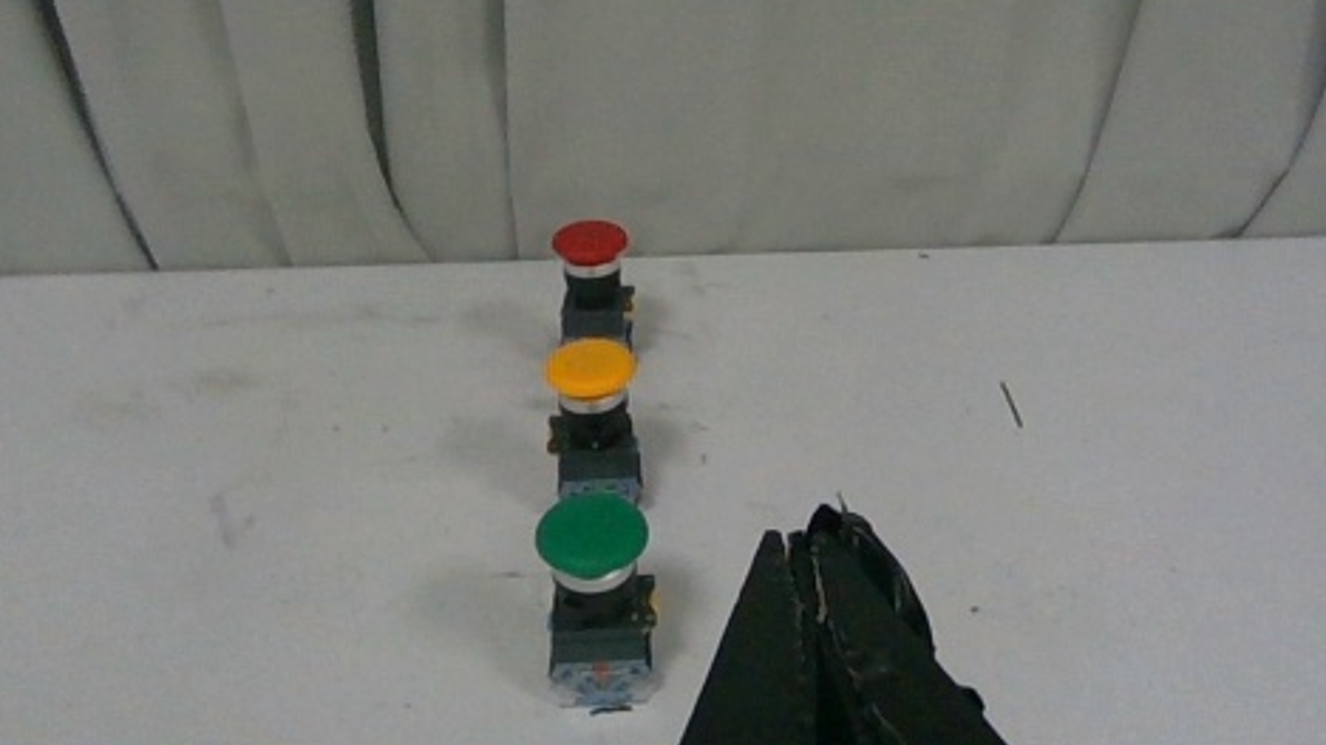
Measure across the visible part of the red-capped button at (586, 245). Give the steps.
Real size: about 3.7 cm
Endpoints: (553, 245), (627, 245)
Size in the image = 627 - 553 = 74 px
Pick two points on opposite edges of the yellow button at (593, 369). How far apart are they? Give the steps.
Real size: about 3.5 cm
Endpoints: (548, 369), (633, 369)
Size in the image = 633 - 548 = 85 px
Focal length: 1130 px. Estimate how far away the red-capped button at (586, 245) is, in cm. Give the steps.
Distance from the camera = focal length * real size / size in the image = 1130 * 3.7 / 74 = 56.5 cm
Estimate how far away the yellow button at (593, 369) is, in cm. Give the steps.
Distance from the camera = focal length * real size / size in the image = 1130 * 3.5 / 85 = 46.5 cm
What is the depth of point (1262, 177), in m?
0.665
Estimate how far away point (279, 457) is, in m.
0.546
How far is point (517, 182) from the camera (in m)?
0.665
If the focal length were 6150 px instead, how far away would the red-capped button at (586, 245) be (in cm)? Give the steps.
Distance from the camera = focal length * real size / size in the image = 6150 * 3.7 / 74 = 307.5 cm
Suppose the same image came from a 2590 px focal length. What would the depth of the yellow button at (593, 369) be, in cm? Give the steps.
Distance from the camera = focal length * real size / size in the image = 2590 * 3.5 / 85 = 106.6 cm
